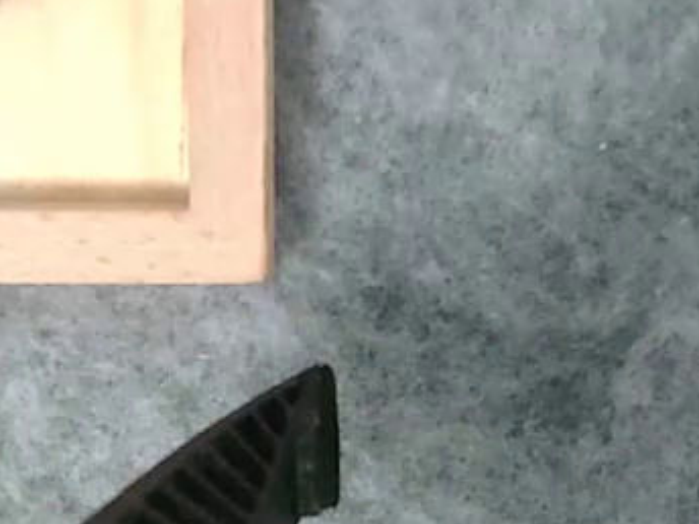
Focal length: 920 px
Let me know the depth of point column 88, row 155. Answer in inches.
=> Depth: 4.9 inches.
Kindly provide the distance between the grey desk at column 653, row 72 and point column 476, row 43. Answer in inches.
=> roughly 1.0 inches
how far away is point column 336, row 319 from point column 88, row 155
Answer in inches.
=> Straight line: 1.6 inches.
